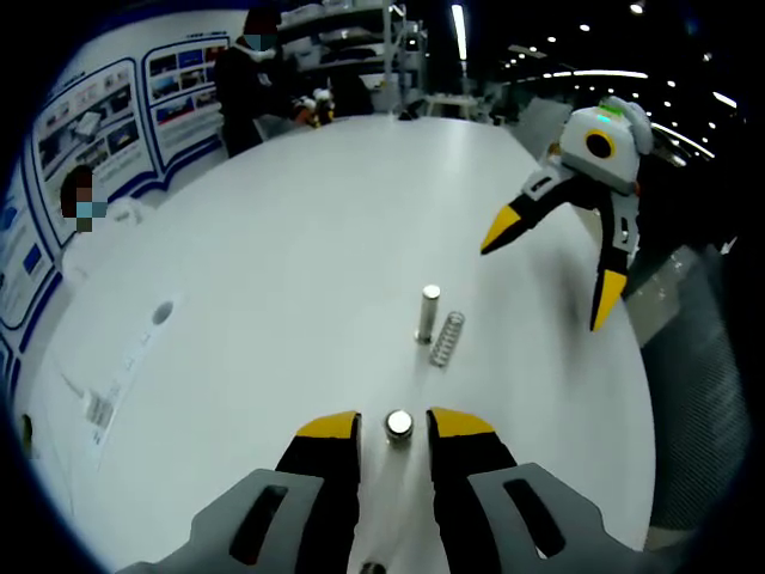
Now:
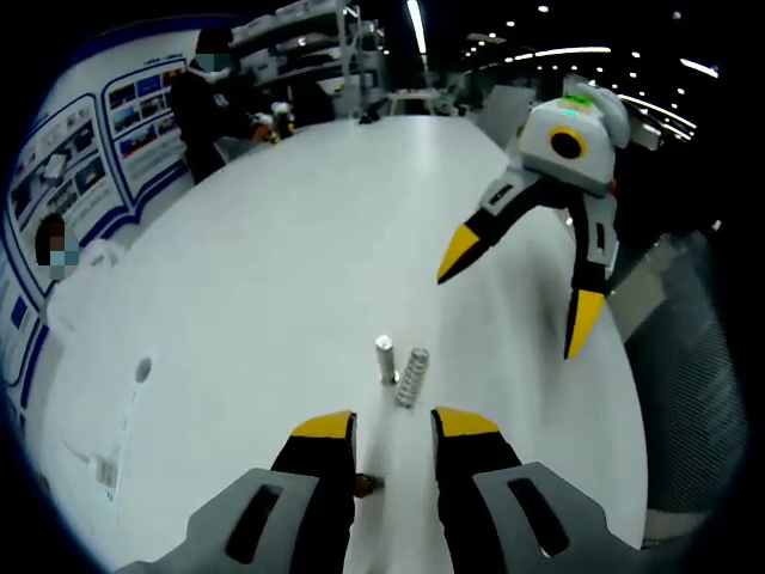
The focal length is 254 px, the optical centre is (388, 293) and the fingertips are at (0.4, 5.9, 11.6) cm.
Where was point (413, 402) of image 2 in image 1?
[445, 362]
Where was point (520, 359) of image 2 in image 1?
[546, 340]
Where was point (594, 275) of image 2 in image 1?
[618, 260]
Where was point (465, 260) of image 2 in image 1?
[508, 235]
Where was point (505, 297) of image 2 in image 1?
[535, 284]
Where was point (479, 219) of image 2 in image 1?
[521, 202]
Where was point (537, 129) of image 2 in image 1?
[575, 130]
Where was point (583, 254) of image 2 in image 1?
[609, 242]
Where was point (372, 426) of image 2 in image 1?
[400, 388]
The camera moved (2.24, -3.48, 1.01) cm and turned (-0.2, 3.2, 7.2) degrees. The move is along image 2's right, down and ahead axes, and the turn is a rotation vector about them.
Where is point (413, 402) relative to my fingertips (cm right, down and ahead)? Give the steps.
Same point in image 1: (445, 362)
Lens distortion: too large to triangulate
Depth ≈ 19.3 cm
Right of the camera ≈ 2.0 cm
Down from the camera ≈ 8.8 cm
Offset = (right, down, depth) − fingertips = (2.0, 8.8, 19.3) − (0.4, 5.9, 11.6) = (1.6, 2.9, 7.7) cm
Would the fingertips close on that exact spot? no
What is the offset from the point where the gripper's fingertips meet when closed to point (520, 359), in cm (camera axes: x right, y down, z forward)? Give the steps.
Same point in image 1: (546, 340)
Lens distortion: too large to triangulate
Depth ≈ 20.9 cm
Right of the camera ≈ 12.4 cm
Down from the camera ≈ 6.2 cm
Offset = (right, down, depth) − fingertips = (12.4, 6.2, 20.9) − (0.4, 5.9, 11.6) = (12.0, 0.3, 9.3) cm
Would the fingertips close on that exact spot? no
